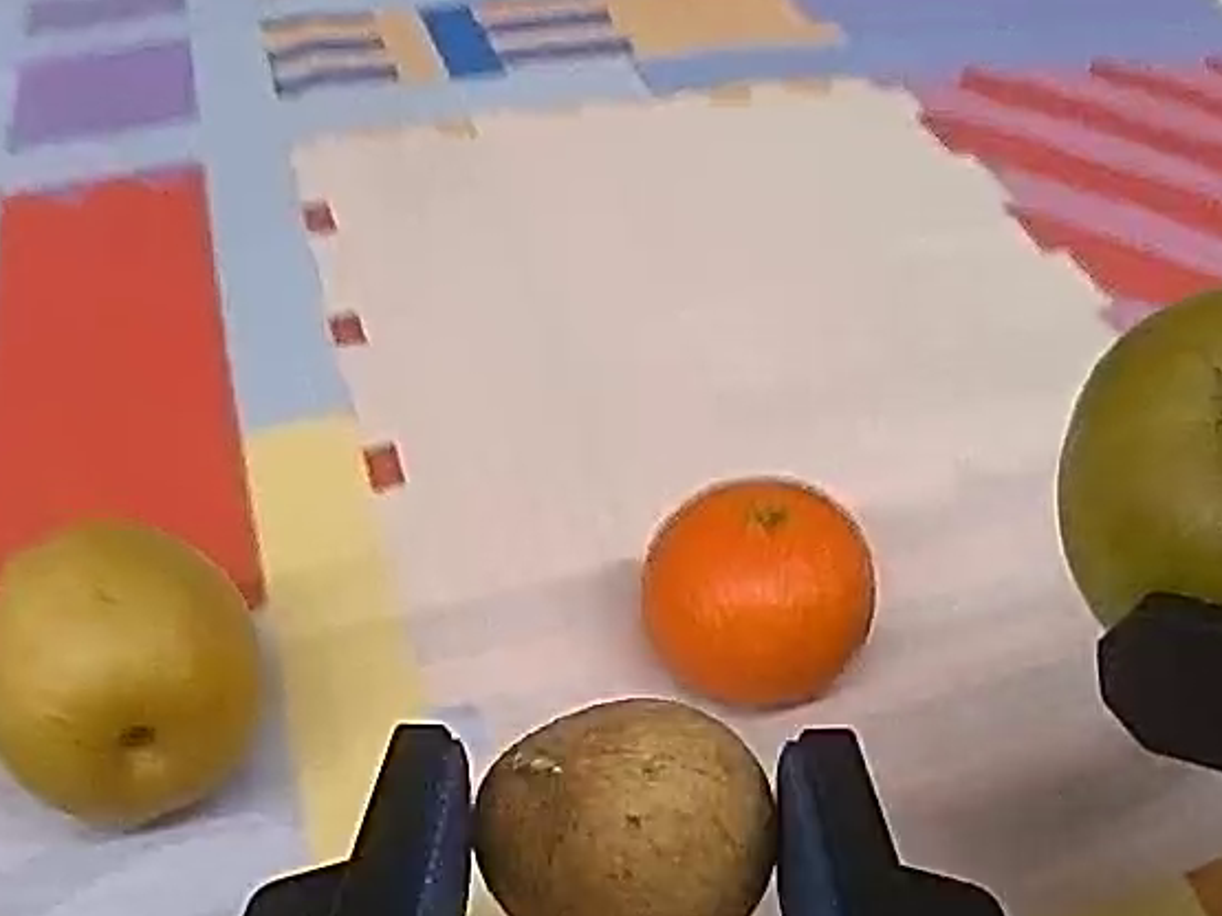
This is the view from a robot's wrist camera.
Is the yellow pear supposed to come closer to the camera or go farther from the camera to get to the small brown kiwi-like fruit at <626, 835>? closer
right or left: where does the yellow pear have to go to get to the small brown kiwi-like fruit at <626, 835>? right
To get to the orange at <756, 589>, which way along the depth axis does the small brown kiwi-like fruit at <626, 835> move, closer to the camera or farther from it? farther
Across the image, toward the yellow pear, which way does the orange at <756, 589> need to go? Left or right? left
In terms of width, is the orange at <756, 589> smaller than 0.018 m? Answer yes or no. No
